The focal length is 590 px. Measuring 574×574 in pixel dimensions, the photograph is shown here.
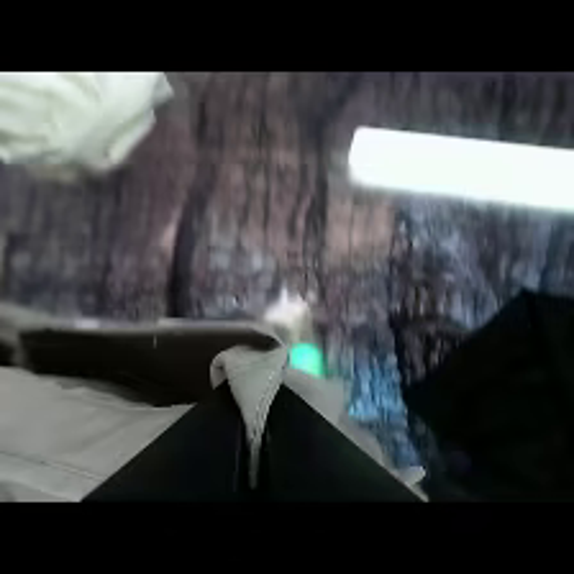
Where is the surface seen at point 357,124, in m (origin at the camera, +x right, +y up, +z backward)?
(0.107, 0.191, -0.578)

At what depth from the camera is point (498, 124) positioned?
1.817 feet

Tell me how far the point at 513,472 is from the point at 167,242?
386 mm

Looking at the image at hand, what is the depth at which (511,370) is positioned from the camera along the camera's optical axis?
0.524 metres

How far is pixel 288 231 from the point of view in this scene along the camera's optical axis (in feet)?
1.886

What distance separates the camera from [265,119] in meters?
0.599

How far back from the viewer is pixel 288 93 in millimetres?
596

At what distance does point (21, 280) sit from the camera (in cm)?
61.8

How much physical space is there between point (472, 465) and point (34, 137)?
530mm

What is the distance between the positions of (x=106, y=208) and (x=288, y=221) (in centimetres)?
19.2

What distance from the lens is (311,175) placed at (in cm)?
58.3

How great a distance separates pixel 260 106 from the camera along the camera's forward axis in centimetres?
60.0

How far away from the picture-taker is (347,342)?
0.553m

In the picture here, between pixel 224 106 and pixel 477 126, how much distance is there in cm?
25.1

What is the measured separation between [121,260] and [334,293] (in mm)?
219

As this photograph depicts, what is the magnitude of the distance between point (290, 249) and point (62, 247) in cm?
24.0

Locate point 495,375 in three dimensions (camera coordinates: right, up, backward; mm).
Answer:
(221, -51, -526)

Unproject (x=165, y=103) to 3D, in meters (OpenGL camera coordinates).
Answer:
(-0.089, 0.229, -0.625)
